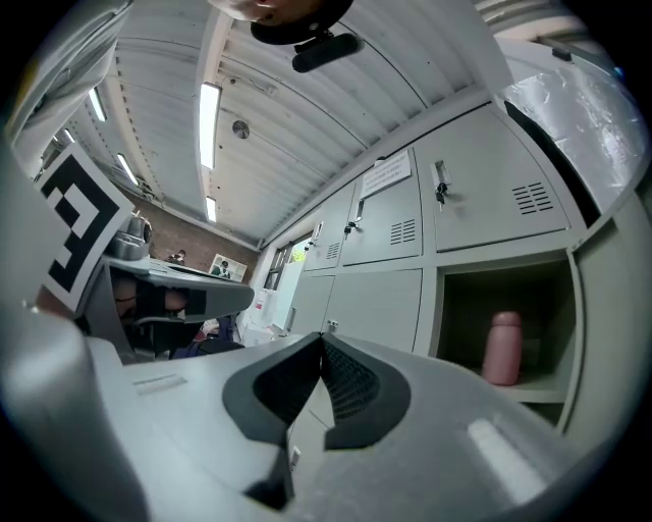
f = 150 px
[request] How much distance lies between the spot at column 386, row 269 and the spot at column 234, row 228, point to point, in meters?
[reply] 5.179 m
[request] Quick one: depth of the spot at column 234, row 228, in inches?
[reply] 176.7 in
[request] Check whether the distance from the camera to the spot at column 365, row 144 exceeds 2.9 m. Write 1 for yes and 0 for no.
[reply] 0
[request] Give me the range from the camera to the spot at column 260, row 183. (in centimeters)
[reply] 235.1 cm
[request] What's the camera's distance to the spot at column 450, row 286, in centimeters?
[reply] 26.7 cm
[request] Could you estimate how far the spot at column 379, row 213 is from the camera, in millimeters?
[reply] 460 mm
